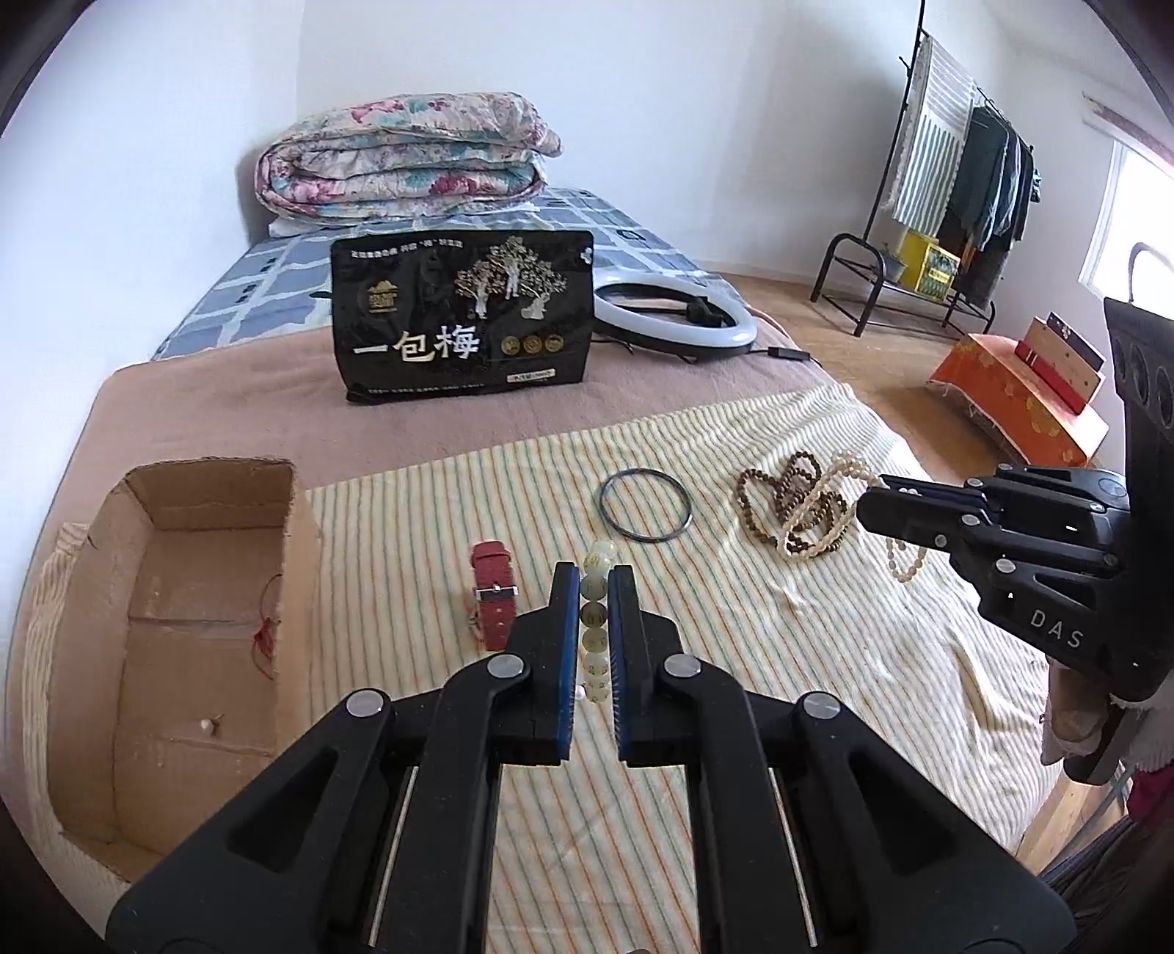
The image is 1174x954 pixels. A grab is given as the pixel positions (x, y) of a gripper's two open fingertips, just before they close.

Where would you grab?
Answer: [[787, 465], [886, 503]]

